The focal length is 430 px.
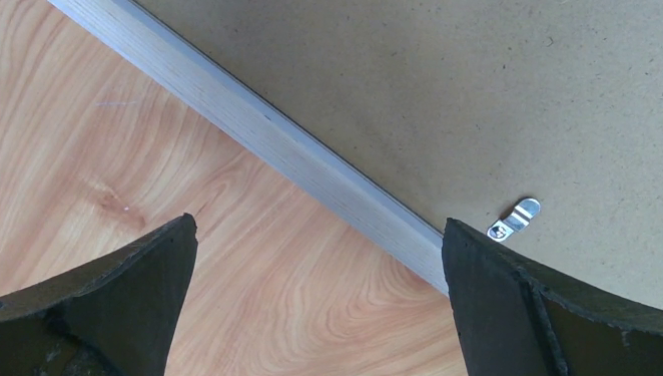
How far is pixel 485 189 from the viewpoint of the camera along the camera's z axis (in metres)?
0.159

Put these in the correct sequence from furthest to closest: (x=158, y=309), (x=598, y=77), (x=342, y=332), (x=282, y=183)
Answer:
1. (x=342, y=332)
2. (x=282, y=183)
3. (x=598, y=77)
4. (x=158, y=309)

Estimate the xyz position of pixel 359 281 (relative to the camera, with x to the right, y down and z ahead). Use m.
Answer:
(0.013, 0.043, 0.204)

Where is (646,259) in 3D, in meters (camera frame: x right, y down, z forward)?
(0.115, 0.026, 0.161)

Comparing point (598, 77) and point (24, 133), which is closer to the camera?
point (598, 77)

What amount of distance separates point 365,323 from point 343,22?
0.143 meters

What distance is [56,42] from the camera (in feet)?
0.567

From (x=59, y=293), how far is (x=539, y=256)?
15.9 centimetres

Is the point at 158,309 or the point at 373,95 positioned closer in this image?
the point at 158,309

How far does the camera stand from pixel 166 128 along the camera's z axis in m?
0.183

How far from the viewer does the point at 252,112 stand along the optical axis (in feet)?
0.494

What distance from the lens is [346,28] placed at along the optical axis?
141mm

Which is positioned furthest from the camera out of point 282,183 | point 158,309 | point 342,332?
point 342,332

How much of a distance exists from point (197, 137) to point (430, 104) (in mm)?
97

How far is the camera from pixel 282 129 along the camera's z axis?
153mm

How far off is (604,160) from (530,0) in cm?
6.0

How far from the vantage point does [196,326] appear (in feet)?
0.784

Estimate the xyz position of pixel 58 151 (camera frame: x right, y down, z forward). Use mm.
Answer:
(-129, -17, 199)

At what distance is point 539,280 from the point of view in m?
0.093

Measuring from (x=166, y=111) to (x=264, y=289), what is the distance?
97mm

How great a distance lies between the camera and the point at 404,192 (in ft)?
0.545

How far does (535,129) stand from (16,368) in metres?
0.149

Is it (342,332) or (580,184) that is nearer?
(580,184)
